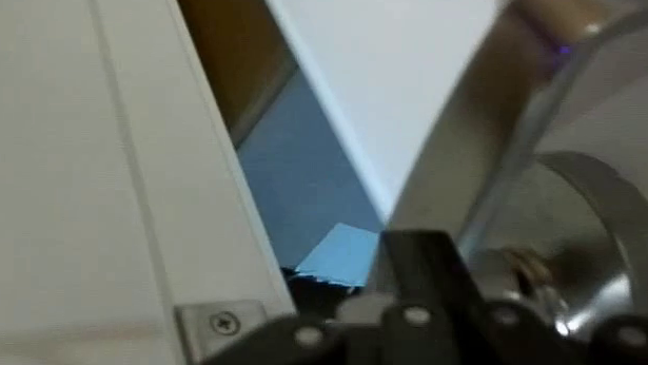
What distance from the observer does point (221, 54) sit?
493 millimetres

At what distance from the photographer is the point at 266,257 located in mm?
306

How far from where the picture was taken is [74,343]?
0.776 feet

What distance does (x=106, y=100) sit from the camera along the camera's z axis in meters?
0.332

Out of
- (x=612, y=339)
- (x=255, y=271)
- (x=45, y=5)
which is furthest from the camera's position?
(x=45, y=5)

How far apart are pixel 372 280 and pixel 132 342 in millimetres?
111

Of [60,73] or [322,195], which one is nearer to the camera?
[60,73]

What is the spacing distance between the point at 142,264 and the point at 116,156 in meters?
0.056

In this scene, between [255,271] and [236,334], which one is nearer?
[236,334]

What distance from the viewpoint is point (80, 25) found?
367mm

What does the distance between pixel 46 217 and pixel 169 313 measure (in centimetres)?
5.7

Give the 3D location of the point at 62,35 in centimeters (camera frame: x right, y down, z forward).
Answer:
(-12.2, -6.9, 35.5)

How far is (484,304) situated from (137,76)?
260 mm

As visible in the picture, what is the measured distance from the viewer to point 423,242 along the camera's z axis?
160mm

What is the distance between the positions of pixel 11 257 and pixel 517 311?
183mm

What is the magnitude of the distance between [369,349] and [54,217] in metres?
0.178

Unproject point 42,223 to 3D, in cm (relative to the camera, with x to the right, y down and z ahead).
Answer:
(-10.0, 1.4, 26.8)

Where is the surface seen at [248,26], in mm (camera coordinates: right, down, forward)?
(-47, -96, 479)

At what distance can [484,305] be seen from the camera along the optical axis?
5.25 inches

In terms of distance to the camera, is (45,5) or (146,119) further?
(45,5)

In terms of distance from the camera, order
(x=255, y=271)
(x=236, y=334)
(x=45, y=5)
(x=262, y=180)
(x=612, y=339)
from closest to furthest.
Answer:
(x=612, y=339), (x=236, y=334), (x=255, y=271), (x=45, y=5), (x=262, y=180)

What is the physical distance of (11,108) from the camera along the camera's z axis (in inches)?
12.07

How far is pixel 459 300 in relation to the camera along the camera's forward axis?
0.138 m
